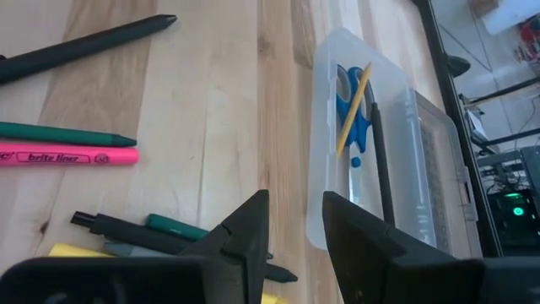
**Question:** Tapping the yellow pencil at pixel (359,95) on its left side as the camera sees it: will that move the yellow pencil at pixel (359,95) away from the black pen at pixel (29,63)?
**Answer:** Yes.

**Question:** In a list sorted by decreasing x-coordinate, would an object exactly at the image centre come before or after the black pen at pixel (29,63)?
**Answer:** Before.

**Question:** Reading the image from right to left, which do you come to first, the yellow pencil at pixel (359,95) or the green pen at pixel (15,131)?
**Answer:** The yellow pencil.

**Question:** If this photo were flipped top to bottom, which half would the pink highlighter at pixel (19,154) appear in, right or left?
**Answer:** Left.

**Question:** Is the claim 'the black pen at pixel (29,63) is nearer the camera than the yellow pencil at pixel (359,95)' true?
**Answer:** Yes.

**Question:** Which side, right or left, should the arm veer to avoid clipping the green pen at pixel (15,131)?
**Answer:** Right.

